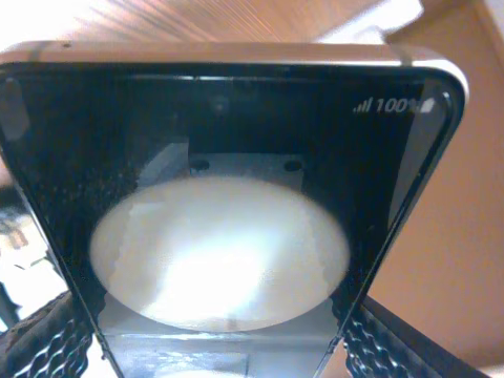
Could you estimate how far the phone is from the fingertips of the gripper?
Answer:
~2 inches
